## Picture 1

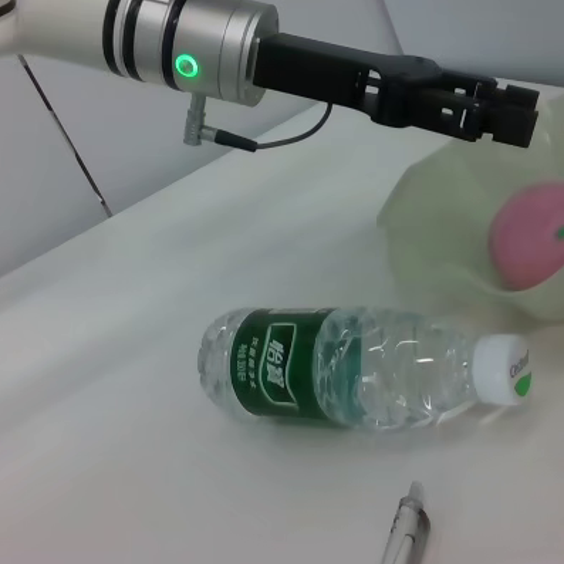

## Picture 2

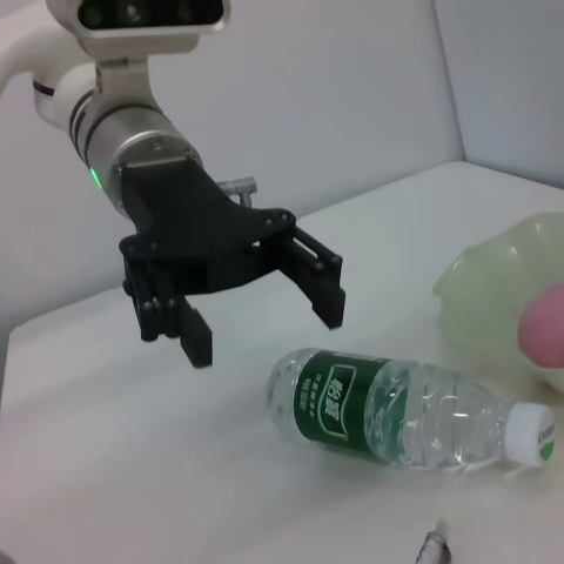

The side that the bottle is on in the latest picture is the right.
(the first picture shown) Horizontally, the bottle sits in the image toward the right.
